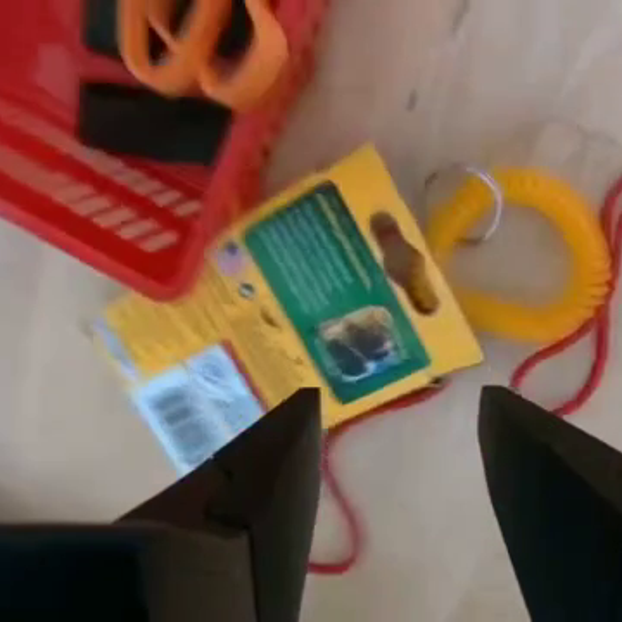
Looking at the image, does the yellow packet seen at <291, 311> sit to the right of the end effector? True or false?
false
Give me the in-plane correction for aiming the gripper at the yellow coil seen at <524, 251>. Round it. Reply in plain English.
Adjust 4 cm right and 2 cm up.
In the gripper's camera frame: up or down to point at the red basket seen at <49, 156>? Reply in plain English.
Go up.
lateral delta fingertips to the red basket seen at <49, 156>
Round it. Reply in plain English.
9 cm left or so.
